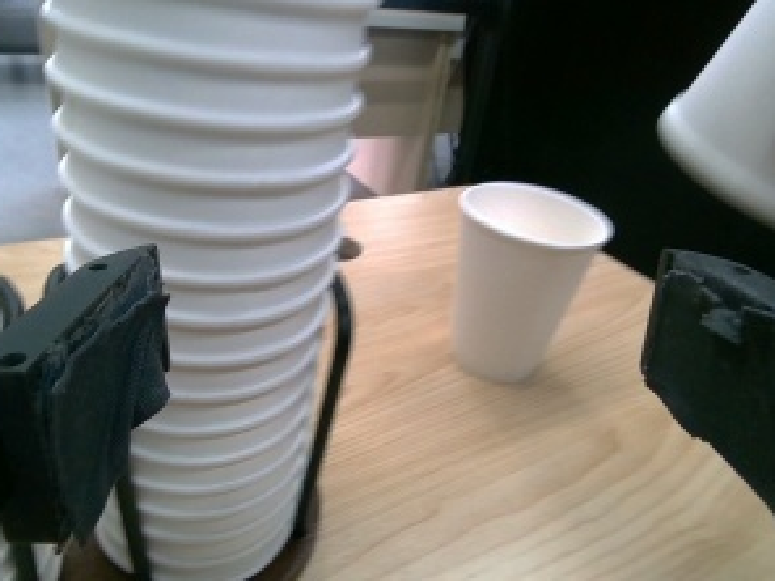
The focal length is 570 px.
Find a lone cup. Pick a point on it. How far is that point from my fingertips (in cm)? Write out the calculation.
Where the fingertips would meet: pixel (396, 304), depth ≈ 11.4 cm
Lone cup: pixel (519, 278), depth ≈ 32.3 cm
Forward = object depth - fingertip depth = 32.3 - 11.4 = 20.9 cm
Right of the fingertips ≈ 8.8 cm
Down from the fingertips ≈ -0.1 cm
Total distance = √(forward² + right² + down²) = √(20.9² + 8.8² + (-0.1)²) = 22.7 cm
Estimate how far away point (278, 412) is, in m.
0.192
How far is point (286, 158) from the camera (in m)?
0.145
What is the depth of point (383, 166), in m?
2.303
